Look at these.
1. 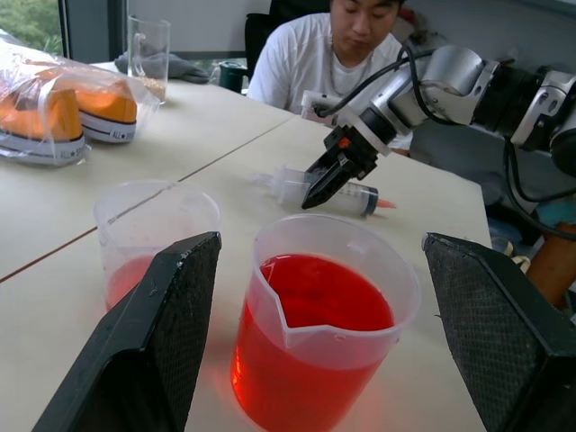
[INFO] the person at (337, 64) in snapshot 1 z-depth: 93.3 cm
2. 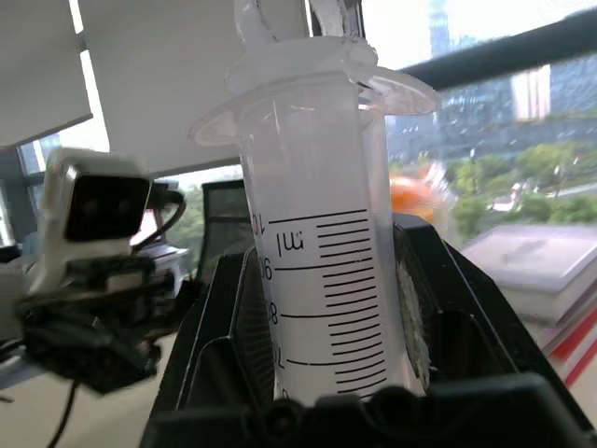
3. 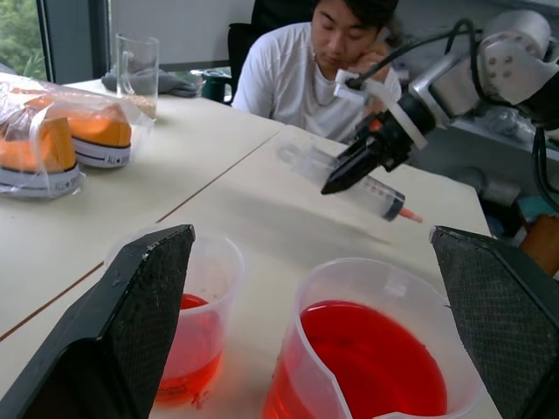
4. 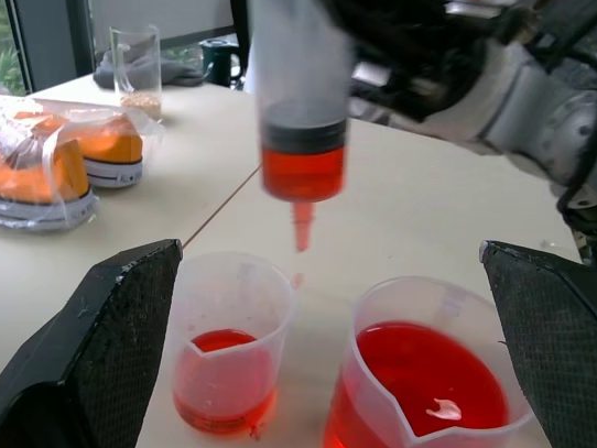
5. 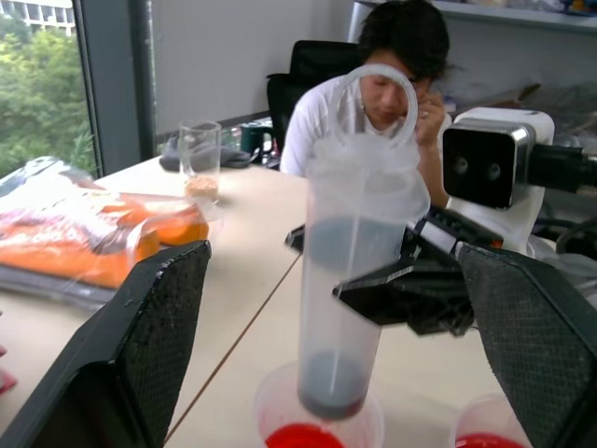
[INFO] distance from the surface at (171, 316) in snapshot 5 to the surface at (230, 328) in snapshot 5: 30.9 cm
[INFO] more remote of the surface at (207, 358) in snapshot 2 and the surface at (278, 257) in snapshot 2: the surface at (278, 257) in snapshot 2
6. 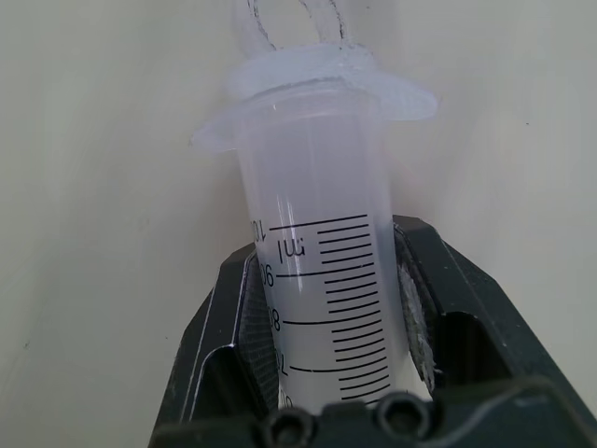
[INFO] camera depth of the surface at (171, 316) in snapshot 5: 7.5 cm
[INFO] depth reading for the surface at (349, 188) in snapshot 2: 8.2 cm
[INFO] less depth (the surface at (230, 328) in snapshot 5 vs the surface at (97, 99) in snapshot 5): the surface at (230, 328) in snapshot 5
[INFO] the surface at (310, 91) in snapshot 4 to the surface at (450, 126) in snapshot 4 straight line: 9.6 cm
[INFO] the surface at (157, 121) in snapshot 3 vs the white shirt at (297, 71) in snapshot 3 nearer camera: the surface at (157, 121) in snapshot 3
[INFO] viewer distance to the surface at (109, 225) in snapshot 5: 35.9 cm
